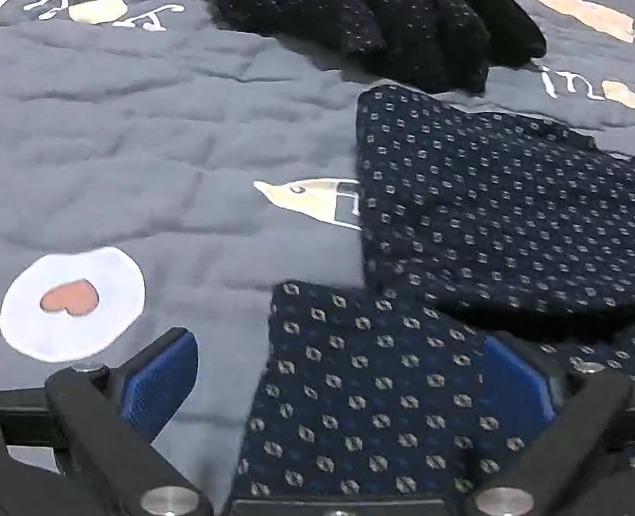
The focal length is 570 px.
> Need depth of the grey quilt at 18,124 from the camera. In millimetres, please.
334 mm
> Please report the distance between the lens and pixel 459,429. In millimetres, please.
191 mm
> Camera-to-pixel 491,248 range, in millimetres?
273 mm
